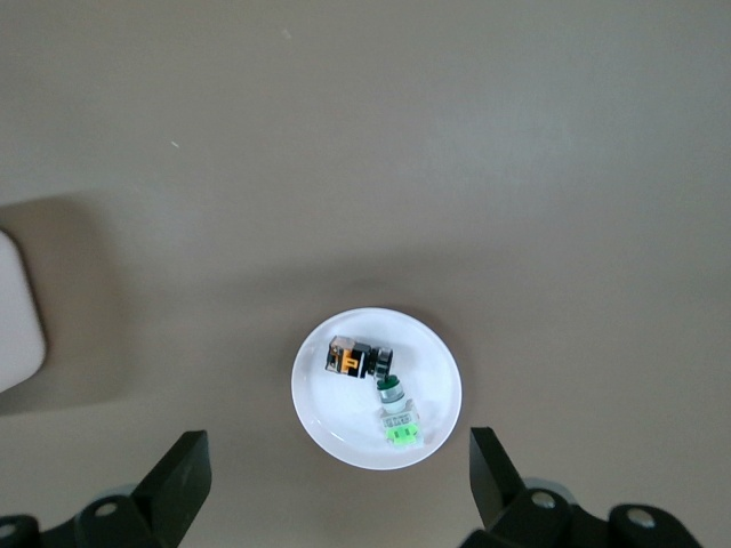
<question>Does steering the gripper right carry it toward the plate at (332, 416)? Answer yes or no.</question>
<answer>No</answer>
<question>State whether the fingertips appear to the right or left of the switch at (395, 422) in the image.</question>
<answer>left</answer>
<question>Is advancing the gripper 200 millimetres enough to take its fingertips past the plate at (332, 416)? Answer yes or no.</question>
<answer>No</answer>
